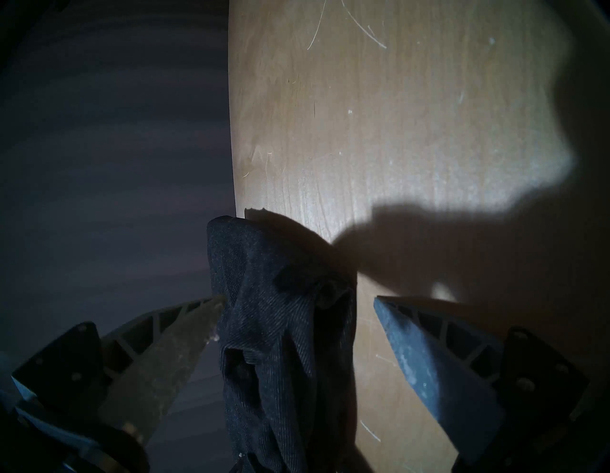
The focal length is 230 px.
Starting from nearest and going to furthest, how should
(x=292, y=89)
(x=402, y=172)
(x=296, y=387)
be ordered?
(x=402, y=172)
(x=296, y=387)
(x=292, y=89)

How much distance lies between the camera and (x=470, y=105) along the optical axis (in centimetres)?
6.7

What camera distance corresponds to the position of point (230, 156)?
84.5 cm

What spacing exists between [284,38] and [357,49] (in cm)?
10.4

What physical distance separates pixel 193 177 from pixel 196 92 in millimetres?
302

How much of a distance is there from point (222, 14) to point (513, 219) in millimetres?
1138

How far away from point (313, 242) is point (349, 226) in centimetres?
4.5

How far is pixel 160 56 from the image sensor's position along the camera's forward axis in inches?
26.57

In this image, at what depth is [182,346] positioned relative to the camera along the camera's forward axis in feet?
0.25

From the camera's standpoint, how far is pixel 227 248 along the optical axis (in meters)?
0.22

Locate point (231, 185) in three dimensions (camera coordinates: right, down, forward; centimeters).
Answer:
(-26.4, -18.8, 86.4)

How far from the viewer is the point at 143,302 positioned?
779mm

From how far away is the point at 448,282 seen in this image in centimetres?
8.4

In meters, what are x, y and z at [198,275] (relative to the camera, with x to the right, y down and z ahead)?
(-0.392, 0.155, 0.859)

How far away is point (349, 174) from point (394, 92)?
47 mm

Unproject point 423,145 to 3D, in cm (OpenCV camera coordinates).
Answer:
(4.8, -3.5, 8.6)

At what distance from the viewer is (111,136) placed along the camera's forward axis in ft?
2.14

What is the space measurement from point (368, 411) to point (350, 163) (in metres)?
0.15

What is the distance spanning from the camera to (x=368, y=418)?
5.25 inches

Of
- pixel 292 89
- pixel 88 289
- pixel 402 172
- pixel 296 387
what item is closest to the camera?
pixel 402 172

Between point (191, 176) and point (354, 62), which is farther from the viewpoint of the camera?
point (191, 176)

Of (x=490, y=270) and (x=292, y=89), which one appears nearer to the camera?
(x=490, y=270)

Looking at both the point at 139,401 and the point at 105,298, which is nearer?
the point at 139,401
